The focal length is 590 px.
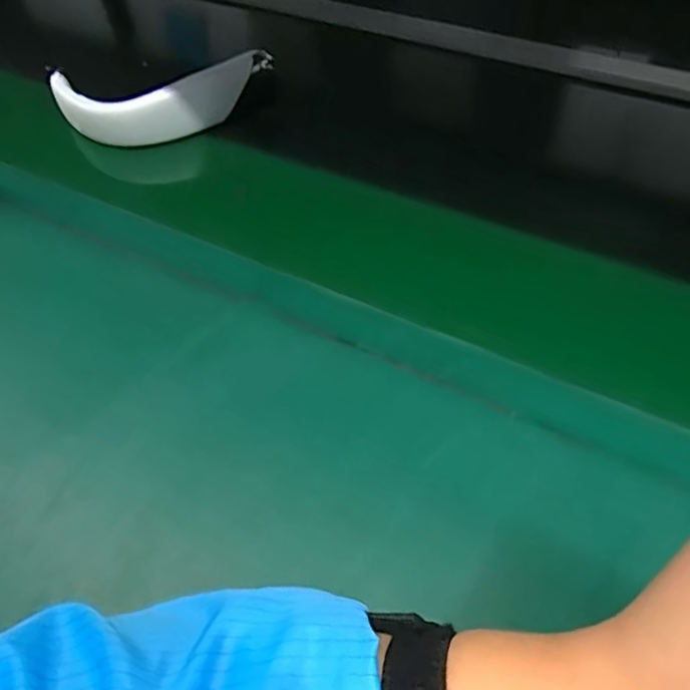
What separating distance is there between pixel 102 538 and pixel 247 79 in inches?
18.45

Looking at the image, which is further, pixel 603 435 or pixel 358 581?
pixel 603 435

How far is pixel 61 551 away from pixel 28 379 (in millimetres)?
128

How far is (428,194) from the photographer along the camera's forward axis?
1308 millimetres

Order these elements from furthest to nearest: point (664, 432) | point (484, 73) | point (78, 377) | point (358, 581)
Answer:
point (484, 73)
point (78, 377)
point (664, 432)
point (358, 581)

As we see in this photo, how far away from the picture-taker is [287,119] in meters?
1.104

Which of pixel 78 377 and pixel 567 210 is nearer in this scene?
pixel 78 377

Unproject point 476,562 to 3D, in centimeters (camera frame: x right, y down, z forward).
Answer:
(7.2, 11.8, 31.8)

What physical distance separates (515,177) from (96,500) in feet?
3.949

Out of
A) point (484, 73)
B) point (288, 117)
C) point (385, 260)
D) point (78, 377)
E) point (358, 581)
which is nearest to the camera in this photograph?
point (358, 581)

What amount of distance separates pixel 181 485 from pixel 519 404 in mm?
215

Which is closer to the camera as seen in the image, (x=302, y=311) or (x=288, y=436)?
(x=288, y=436)

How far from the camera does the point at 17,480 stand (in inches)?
13.91

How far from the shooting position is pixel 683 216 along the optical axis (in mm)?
1224

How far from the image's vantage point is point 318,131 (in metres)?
1.157

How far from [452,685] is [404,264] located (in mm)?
608

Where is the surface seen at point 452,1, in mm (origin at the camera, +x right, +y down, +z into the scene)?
(219, -699, 1190)

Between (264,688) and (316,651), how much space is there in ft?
0.066

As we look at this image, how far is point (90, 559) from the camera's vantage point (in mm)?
325

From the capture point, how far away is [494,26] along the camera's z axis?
122.8 centimetres

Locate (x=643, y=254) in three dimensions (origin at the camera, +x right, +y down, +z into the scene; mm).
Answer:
(649, -198, 1273)

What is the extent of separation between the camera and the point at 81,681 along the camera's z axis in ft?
0.666

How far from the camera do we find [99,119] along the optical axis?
572 millimetres
